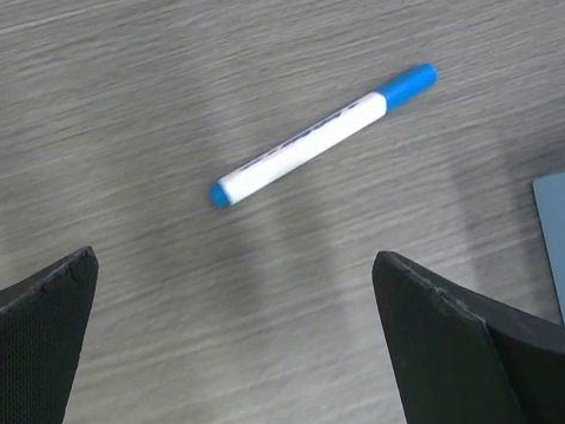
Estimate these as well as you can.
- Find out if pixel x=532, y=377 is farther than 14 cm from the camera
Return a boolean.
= false
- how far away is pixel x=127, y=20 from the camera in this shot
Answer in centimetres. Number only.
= 22.0
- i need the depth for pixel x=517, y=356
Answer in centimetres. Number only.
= 7.9
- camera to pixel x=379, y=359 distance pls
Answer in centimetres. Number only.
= 22.0
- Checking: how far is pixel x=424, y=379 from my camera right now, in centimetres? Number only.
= 11.6
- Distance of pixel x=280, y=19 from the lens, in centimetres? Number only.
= 22.8
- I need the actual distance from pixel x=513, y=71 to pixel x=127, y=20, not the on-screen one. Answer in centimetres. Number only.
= 19.4
